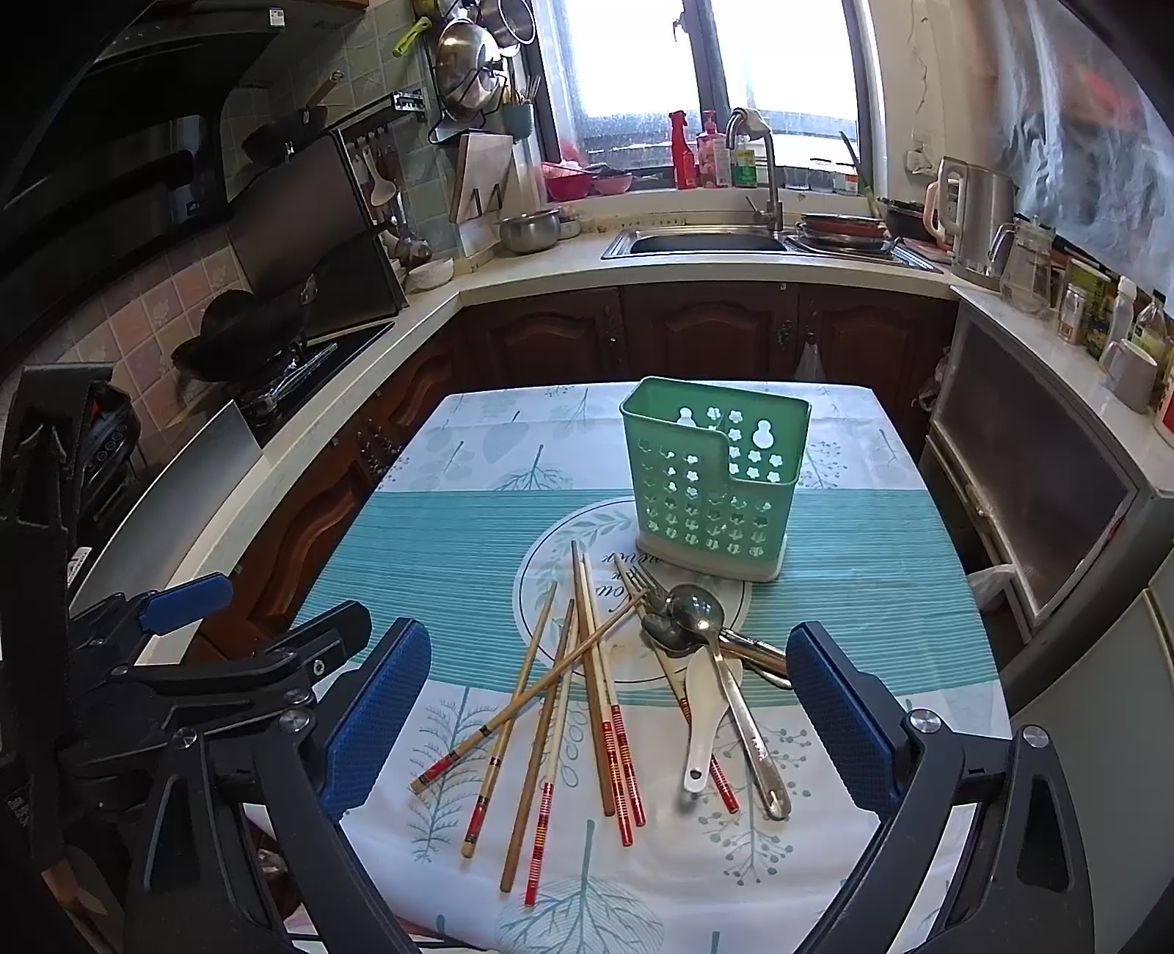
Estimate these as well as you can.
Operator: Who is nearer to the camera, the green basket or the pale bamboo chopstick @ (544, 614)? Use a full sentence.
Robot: Depth-wise, of the green basket and the pale bamboo chopstick @ (544, 614), the nearer is the green basket.
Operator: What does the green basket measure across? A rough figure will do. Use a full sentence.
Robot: A grasp on the green basket requires a jaw opening of about 12 centimetres.
